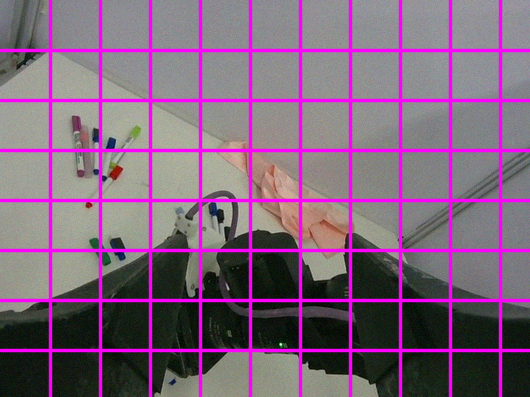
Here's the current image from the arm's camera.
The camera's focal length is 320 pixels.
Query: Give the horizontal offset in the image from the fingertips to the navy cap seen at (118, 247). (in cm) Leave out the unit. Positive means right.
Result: -21.3
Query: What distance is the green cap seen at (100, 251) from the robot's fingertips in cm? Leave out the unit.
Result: 37.5
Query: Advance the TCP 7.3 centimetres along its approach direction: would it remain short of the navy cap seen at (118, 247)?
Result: Yes
